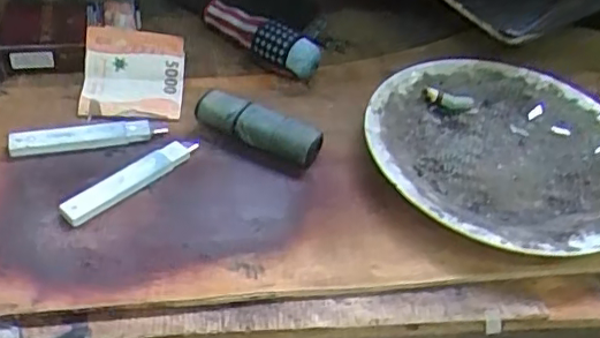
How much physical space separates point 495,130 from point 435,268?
128mm

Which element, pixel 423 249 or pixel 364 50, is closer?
pixel 423 249

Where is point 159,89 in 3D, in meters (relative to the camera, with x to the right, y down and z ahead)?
(-0.095, -0.053, 0.439)

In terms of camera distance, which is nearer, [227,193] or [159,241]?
[159,241]

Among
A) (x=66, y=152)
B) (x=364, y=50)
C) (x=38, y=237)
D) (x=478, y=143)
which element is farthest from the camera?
(x=364, y=50)

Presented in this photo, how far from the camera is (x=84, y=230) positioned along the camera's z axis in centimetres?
35.2

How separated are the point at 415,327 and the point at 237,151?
15.1 centimetres

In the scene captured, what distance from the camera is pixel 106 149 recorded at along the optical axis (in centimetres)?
39.4

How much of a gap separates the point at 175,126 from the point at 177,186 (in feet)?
0.16

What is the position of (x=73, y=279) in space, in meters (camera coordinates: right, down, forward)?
(-0.116, 0.056, 0.330)

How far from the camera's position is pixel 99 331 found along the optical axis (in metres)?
0.32

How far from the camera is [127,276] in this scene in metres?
0.34

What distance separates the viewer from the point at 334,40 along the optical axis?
19.96 inches

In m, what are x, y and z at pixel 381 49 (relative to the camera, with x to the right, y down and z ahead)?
(0.062, -0.092, 0.510)

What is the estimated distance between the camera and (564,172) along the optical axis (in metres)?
0.42

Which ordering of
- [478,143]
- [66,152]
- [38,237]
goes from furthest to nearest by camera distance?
[478,143] > [66,152] > [38,237]

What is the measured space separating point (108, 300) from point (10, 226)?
0.243 feet

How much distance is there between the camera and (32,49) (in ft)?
1.39

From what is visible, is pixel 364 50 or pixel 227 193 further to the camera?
pixel 364 50

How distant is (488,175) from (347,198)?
0.09 m

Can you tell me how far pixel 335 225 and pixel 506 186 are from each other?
11.1cm

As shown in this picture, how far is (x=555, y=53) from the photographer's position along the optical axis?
0.56 meters

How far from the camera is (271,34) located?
1.513ft
